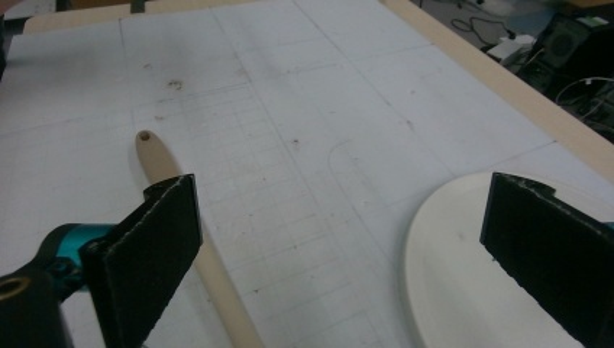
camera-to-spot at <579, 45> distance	1.190 m
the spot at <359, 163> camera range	0.283 m
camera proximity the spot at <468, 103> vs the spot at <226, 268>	the spot at <226, 268>
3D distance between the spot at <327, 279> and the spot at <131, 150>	0.206 m
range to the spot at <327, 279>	0.213 m
